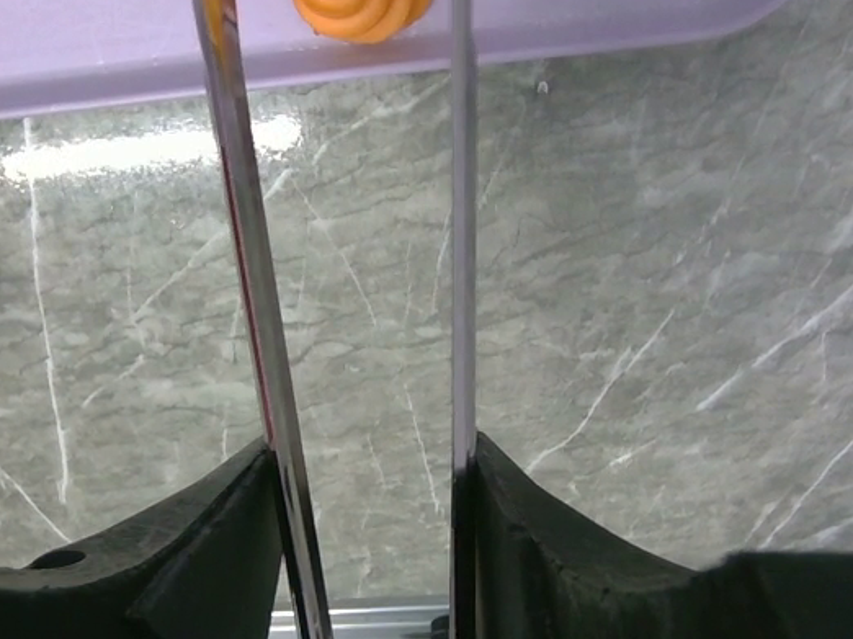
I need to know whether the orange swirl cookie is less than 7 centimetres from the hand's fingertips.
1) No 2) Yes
1
